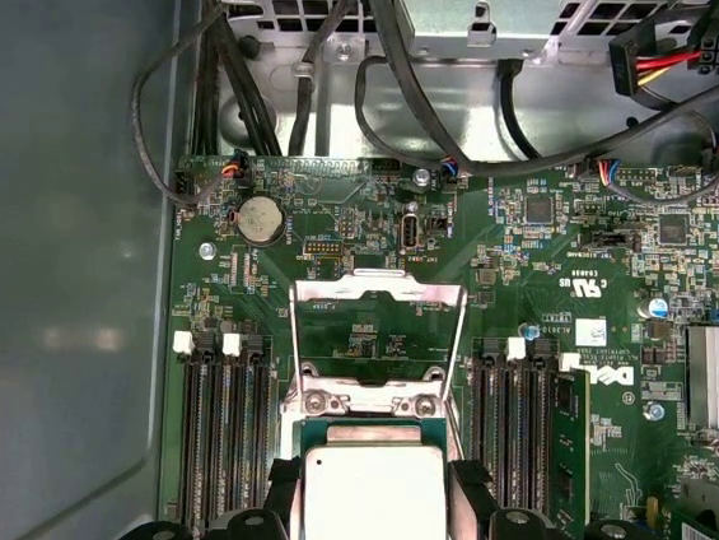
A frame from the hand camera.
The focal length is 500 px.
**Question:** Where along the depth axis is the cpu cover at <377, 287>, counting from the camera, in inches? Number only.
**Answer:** 6.8

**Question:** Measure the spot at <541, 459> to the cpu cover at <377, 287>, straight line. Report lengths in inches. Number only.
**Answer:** 4.3

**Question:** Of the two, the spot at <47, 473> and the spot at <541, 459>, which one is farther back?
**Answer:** spot at <541, 459>

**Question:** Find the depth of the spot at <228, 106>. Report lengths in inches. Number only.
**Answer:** 9.7

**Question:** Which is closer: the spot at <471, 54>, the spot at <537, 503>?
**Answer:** spot at <471, 54>

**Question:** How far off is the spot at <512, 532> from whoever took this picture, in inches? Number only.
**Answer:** 4.0

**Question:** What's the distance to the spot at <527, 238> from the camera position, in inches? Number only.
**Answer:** 8.8

